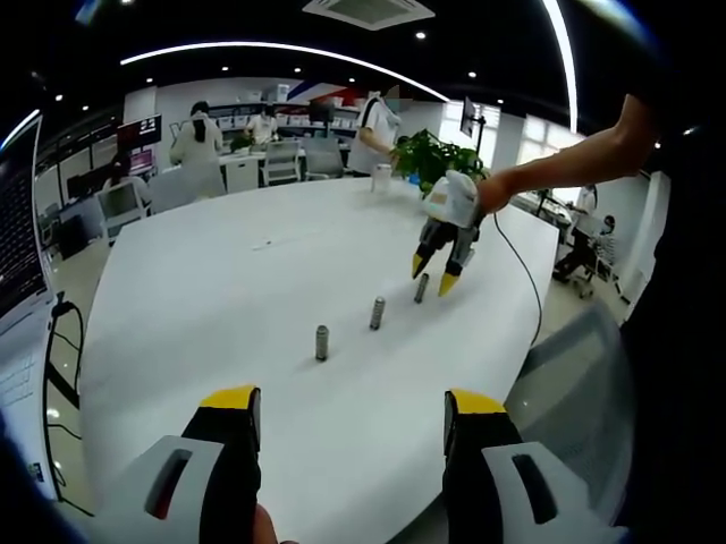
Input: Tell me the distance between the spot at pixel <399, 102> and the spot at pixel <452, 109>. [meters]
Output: 5.01
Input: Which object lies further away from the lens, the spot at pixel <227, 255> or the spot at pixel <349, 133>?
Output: spot at pixel <349, 133>
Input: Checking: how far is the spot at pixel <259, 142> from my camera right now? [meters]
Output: 3.47
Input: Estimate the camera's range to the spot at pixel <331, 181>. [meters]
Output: 1.24
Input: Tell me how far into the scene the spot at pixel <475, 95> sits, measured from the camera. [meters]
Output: 4.04
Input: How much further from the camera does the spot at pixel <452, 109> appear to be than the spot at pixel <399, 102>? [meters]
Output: 3.27
